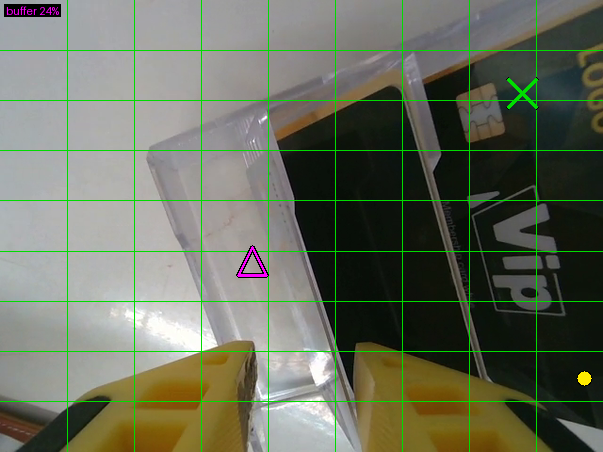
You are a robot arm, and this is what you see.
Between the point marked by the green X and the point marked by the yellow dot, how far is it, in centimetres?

approximately 6.4 centimeters

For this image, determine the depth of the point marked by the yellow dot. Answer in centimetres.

approximately 8.1 centimeters

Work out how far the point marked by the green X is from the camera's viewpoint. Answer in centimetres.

approximately 7.1 centimeters

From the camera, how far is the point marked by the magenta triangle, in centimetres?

approximately 14.5 centimeters

